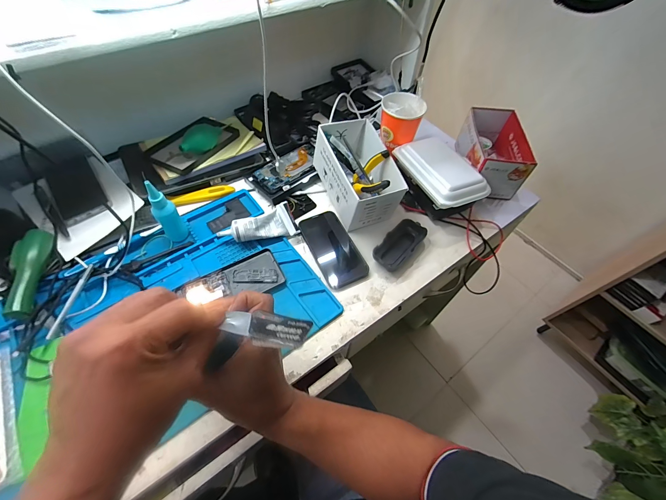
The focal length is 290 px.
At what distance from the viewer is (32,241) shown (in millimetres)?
462

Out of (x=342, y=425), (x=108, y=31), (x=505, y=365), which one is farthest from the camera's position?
(x=505, y=365)

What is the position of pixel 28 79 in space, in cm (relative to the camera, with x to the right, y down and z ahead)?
(-51.1, -28.5, 49.3)

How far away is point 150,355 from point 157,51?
675 millimetres

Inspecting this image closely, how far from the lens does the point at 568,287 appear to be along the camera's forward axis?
1265 mm

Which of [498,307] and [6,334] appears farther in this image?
[498,307]

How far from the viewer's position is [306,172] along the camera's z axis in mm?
620

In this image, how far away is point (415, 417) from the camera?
1.097 metres

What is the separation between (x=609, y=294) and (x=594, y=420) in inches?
18.78

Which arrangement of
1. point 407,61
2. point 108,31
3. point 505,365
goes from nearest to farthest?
point 108,31, point 407,61, point 505,365

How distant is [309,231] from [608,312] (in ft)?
3.382

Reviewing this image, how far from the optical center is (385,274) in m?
0.503

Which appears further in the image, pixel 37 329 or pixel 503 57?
pixel 503 57

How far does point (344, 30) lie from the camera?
76.4 cm

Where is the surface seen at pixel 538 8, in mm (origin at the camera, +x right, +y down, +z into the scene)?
(733, -860, 1049)

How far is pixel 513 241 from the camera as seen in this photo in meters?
1.440

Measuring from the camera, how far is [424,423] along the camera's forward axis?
1.086m

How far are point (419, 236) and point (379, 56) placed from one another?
53.7 cm

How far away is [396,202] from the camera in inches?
20.88

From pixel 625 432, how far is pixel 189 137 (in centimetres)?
138.4

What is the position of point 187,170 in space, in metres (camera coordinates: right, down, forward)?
(-0.276, -0.150, 0.557)

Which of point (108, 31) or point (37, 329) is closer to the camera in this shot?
point (108, 31)

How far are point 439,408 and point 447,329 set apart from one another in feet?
1.141
